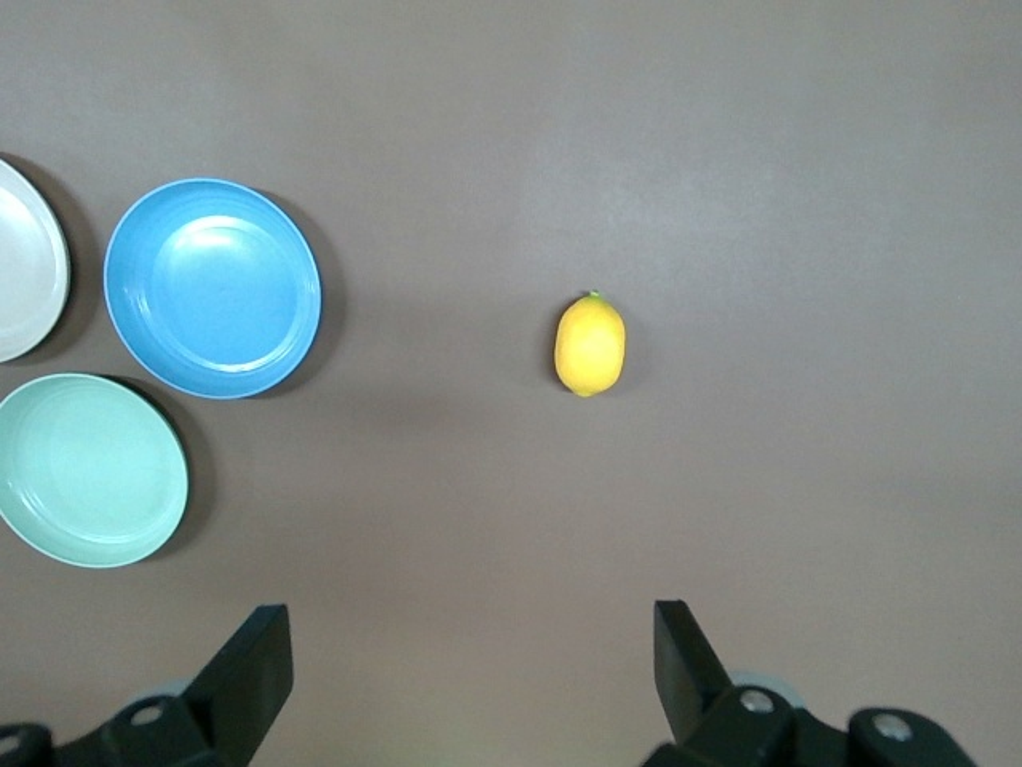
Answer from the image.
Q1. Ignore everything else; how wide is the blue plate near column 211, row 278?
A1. Just about 0.197 m.

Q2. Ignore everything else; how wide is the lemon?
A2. Just about 0.058 m.

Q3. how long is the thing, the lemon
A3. 0.089 m.

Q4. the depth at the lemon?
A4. The lemon sits about 0.515 m away.

